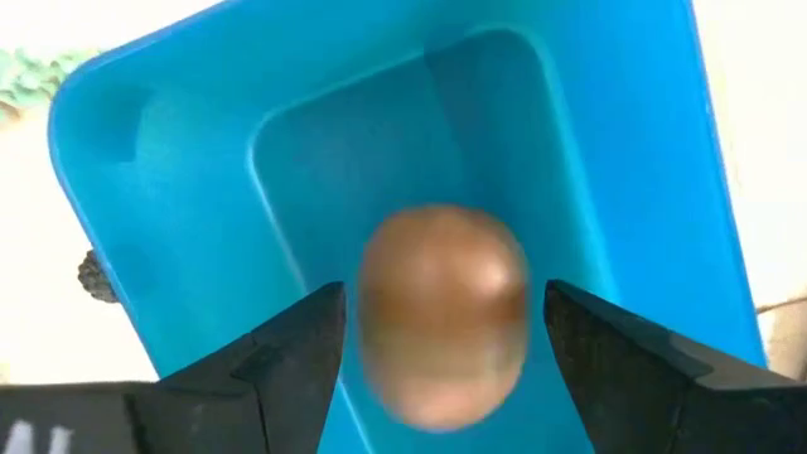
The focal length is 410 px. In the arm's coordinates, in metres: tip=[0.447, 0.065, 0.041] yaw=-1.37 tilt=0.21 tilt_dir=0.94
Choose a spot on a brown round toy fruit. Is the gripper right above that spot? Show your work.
Brown round toy fruit: at (444, 289)
Spot straight below the gripper: (450, 297)
Offset right in the image ≈ -0.002 m
Offset up in the image ≈ 0.005 m
Image right, in the arm's axes = (cos(yaw), sin(yaw)) = (cos(-1.37), sin(-1.37)) = (0.199, -0.980)
Image up, in the arm's axes = (-sin(yaw), cos(yaw)) = (0.980, 0.199)
Move = offset right * image right + offset up * image up = -0.002 * (0.199, -0.980) + 0.005 * (0.980, 0.199) = (0.005, 0.003) m
Goal = tip + move = (0.447, 0.065) + (0.005, 0.003) = (0.452, 0.068) m
Length of the move = sqrt(0.005^2 + 0.003^2) = 0.006 m
Lined up (within 0.02 m)? 0.006 < 0.02, so yes
